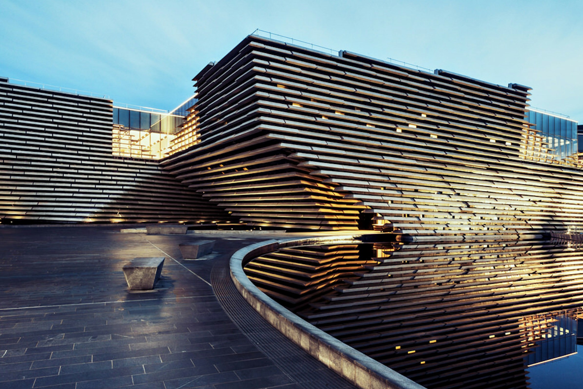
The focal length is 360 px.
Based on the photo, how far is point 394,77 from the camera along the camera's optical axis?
39.3 meters

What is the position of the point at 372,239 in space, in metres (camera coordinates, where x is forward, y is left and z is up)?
(30.60, -6.38, -3.87)

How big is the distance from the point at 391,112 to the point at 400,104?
1713mm

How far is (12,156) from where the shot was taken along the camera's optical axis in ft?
110

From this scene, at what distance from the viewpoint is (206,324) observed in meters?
5.44

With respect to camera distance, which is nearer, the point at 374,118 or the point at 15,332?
the point at 15,332

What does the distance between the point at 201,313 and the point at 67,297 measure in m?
3.02

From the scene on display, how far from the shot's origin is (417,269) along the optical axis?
623 inches

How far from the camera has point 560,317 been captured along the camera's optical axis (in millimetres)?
10667

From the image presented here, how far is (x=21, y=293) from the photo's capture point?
21.7ft

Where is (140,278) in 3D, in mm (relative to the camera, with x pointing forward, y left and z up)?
(7340, 3357, -1847)

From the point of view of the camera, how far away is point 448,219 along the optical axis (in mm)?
39451

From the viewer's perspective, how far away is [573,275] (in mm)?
17643

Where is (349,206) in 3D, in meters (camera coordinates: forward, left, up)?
(36.72, -5.33, -1.40)

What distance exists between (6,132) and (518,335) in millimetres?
43364

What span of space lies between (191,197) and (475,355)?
41.4m

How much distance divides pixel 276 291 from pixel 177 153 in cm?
3325

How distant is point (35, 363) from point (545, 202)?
56.7 metres

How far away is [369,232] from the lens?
117 feet

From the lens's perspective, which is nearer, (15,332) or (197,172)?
(15,332)

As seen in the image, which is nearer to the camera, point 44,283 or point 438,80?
point 44,283

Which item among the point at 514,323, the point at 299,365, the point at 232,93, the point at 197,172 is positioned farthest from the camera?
the point at 197,172

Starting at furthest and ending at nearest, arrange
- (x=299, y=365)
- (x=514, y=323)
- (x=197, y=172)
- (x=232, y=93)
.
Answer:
(x=197, y=172) > (x=232, y=93) > (x=514, y=323) > (x=299, y=365)
